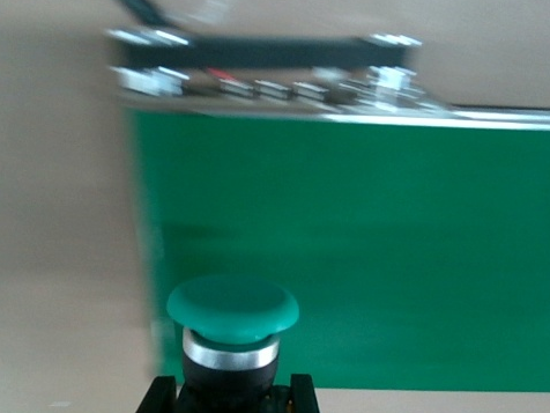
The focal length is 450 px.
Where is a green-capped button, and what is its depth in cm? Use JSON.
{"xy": [230, 309], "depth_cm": 13.7}
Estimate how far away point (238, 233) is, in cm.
19.9
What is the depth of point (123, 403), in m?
0.35
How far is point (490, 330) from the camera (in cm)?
22.3
